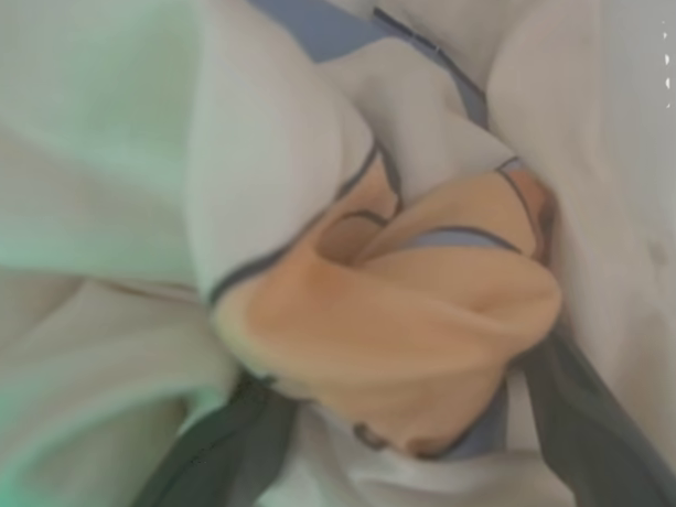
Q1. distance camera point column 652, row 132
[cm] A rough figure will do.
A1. approximately 17cm

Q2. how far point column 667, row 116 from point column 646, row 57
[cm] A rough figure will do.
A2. approximately 2cm

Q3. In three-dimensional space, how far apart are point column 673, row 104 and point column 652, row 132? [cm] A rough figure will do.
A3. approximately 1cm

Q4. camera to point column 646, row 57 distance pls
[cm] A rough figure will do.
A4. approximately 16cm

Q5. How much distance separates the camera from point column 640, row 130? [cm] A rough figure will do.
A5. approximately 17cm

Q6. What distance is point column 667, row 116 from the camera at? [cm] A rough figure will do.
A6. approximately 16cm

